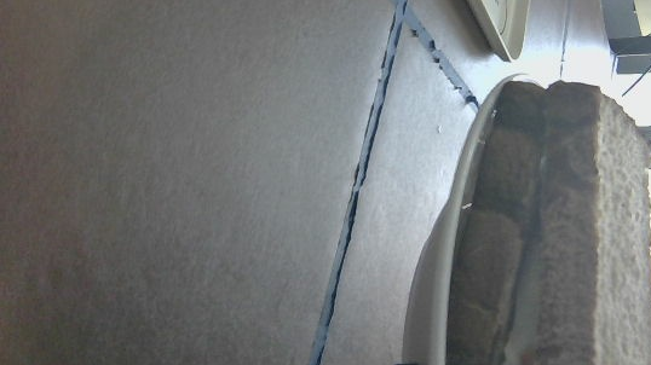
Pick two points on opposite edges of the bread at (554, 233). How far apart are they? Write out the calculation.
Actual span ≈ 5.8 cm
Opposite edges: (460, 233), (649, 233)
Span in the image = 649 - 460 = 189 px
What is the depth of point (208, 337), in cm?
18.8
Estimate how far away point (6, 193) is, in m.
0.13
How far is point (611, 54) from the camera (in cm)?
110.1
